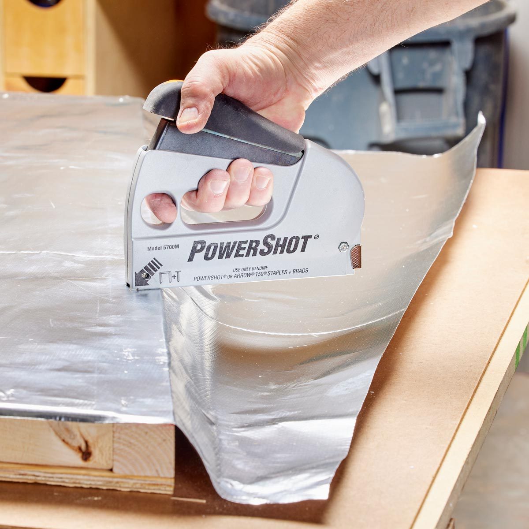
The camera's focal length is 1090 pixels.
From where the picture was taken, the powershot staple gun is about 82.8 centimeters away.
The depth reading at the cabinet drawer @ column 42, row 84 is 195.6 centimeters.
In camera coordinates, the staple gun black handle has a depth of 78.4 centimeters.
